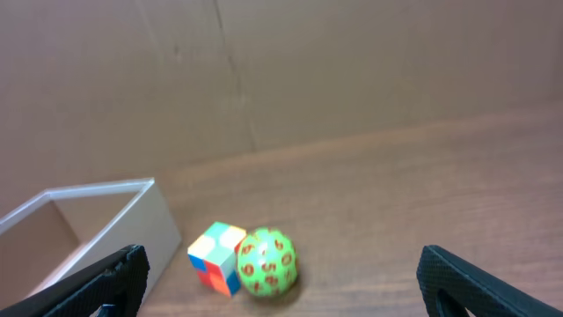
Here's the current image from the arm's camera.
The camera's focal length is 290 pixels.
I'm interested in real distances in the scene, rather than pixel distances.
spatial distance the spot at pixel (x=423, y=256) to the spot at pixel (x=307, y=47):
20.1 in
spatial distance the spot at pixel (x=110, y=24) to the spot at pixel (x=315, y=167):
18.6 in
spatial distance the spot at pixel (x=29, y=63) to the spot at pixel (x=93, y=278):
28.4 in
